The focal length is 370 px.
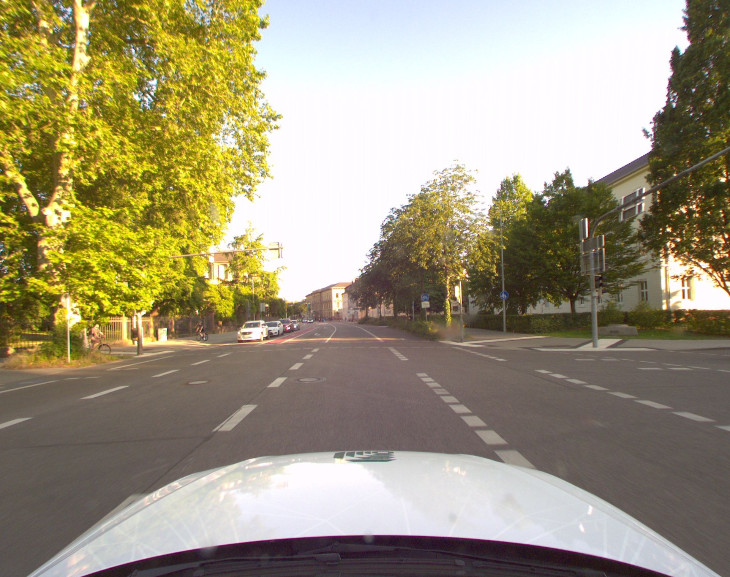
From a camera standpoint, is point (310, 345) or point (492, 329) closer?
point (310, 345)

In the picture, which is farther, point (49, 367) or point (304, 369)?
point (49, 367)

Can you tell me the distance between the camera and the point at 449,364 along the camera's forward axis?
36.9ft

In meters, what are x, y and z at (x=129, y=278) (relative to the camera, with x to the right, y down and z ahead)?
(-11.75, -0.47, 18.21)

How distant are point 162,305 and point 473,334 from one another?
3004cm

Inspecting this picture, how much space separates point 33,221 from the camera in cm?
1646

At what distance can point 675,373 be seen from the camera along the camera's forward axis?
855 cm

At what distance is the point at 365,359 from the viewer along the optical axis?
12.9m

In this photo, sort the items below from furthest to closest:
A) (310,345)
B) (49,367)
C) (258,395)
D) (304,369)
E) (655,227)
(655,227) > (310,345) > (49,367) > (304,369) > (258,395)

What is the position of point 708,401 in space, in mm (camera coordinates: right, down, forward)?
(5581, 1818, 5987)

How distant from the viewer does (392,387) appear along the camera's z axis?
7.58 meters

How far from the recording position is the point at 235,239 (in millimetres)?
78956

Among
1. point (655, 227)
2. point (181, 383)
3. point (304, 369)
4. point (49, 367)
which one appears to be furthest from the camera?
point (655, 227)

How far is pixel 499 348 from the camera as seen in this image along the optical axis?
1666 centimetres

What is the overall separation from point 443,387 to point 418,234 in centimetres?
1628

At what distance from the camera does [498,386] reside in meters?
7.52

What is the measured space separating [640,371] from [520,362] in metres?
2.90

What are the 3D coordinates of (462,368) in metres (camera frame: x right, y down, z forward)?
(2.70, 2.22, 10.21)

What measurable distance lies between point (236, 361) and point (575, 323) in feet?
68.2

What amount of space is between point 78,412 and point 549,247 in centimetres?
2663

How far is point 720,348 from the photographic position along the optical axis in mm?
14272

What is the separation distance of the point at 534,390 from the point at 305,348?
13.2 m

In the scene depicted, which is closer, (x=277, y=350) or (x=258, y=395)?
(x=258, y=395)
